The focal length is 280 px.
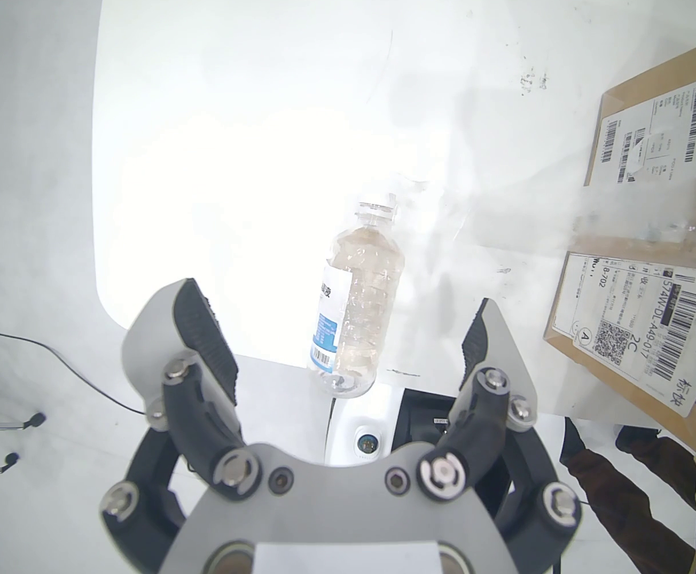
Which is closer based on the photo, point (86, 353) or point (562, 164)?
point (562, 164)

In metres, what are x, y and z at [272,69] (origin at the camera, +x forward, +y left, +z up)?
(0.235, 0.067, 0.194)

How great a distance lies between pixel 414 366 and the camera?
0.30 metres

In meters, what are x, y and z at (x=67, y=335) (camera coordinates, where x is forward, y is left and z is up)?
(1.006, 1.121, -0.194)

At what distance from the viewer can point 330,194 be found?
0.851 feet

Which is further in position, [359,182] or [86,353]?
[86,353]

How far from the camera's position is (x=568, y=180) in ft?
0.80

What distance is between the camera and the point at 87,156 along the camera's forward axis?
0.85 m

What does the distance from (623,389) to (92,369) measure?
1522 mm

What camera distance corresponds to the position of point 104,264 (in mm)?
293

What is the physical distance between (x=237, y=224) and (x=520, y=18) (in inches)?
12.25

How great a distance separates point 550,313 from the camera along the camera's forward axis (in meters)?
0.28

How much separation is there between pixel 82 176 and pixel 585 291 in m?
1.35

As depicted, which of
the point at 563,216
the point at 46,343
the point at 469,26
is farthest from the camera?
the point at 46,343

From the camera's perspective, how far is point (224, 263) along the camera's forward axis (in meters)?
0.28

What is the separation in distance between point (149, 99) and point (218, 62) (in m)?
0.08

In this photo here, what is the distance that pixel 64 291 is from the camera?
38.01 inches
